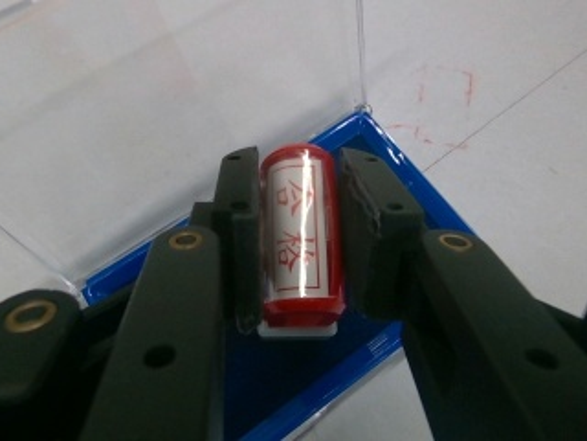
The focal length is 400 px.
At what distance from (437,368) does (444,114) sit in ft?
0.47

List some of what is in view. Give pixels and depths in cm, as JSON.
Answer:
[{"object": "red-and-white stamp", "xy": [301, 239], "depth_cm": 10.2}]

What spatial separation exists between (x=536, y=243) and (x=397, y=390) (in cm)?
8.5

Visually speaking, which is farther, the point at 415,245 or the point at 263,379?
the point at 263,379

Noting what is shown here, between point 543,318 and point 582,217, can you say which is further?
point 582,217

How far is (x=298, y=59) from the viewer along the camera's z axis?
0.20m

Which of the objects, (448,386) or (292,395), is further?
(292,395)

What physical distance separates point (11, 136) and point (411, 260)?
0.601 feet

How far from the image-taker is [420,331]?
0.261 feet

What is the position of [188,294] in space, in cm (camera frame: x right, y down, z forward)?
(-1.7, 1.2, 6.4)

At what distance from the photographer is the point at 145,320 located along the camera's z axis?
59 millimetres

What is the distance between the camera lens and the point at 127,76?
187 mm

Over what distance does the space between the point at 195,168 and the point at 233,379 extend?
89 millimetres

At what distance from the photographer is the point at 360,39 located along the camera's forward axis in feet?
0.66

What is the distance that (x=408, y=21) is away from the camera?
20.5cm

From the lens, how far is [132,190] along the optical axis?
169 millimetres

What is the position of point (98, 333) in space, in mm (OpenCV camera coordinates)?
(-36, 21, 71)

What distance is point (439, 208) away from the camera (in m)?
0.15
